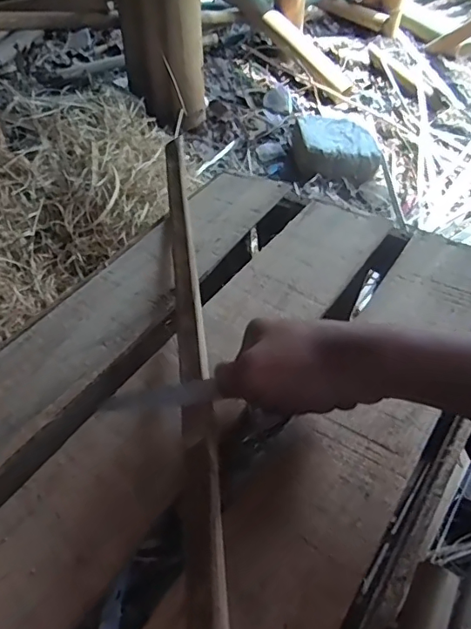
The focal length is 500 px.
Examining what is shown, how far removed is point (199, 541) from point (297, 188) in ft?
3.472

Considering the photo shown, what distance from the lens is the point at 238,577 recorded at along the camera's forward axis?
0.311 meters

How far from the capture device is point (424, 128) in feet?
4.666

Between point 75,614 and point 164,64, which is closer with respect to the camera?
point 75,614

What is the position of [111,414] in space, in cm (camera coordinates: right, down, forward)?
(-9.4, 7.5, 38.5)

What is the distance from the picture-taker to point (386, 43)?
182.1 centimetres

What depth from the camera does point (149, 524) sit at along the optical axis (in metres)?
0.336

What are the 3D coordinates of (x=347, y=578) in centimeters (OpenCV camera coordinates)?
(6.8, 15.9, 31.1)

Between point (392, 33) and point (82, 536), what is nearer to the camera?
point (82, 536)

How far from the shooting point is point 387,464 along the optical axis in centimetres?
35.6

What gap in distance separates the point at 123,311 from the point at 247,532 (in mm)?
224

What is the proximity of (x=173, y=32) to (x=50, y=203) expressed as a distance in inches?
20.48

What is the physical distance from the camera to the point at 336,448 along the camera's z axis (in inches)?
14.43

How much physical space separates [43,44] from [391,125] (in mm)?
1128

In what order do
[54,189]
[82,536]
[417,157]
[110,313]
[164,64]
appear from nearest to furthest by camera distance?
[82,536], [110,313], [54,189], [164,64], [417,157]

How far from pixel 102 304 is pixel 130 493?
184 millimetres

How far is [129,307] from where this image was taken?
46.3cm

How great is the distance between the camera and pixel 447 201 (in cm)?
127.2

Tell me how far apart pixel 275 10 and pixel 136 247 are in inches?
52.34

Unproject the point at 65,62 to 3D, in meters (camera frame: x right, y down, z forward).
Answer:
(-0.539, -0.800, 1.560)

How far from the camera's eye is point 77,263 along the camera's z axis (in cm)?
91.8

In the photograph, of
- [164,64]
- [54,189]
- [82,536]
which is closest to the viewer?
[82,536]

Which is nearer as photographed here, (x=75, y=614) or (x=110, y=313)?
(x=75, y=614)
